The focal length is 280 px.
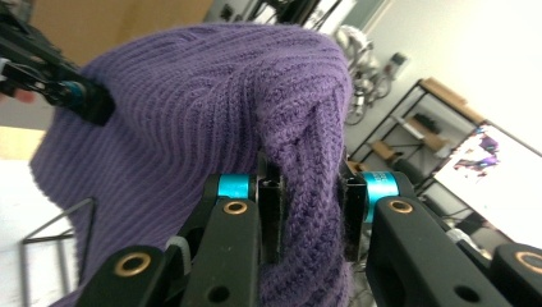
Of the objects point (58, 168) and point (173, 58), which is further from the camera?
point (58, 168)

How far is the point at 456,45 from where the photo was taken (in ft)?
9.00

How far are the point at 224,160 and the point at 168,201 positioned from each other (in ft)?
0.16

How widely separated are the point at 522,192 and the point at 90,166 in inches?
63.37

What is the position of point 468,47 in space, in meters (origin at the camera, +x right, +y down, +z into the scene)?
(1.918, -1.018, 2.677)

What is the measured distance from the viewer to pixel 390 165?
9.284ft

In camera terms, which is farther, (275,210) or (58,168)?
(58,168)

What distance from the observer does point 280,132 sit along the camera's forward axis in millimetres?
89

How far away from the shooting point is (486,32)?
2596 mm

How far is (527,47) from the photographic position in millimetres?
2401

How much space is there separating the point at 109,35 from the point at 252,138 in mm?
1833

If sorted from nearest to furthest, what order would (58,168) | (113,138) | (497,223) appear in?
(113,138), (58,168), (497,223)

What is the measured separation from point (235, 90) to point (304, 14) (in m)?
1.17

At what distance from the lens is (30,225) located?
31.2 cm

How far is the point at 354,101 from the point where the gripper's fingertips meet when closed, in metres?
2.85

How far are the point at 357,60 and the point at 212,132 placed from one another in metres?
2.96

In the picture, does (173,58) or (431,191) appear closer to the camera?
(173,58)

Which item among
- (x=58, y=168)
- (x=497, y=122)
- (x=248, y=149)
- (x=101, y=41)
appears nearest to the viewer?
(x=248, y=149)

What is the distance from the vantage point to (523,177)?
1216 millimetres

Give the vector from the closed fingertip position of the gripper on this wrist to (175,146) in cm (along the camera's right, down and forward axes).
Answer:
(-5.5, -1.0, 2.1)

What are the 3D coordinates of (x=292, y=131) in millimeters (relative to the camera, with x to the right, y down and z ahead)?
(7, -7, 90)

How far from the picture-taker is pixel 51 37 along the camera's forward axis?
1.47 metres

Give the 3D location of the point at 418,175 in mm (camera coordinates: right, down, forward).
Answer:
(1412, 221, 2649)

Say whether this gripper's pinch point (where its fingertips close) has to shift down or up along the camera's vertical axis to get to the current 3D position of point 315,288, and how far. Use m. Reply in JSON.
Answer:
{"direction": "down", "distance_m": 0.034}

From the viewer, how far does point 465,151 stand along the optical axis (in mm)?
1340

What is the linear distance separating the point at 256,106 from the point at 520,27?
134.03 inches

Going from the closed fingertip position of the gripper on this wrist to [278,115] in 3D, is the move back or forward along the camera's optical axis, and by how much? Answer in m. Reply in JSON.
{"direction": "back", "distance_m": 0.024}
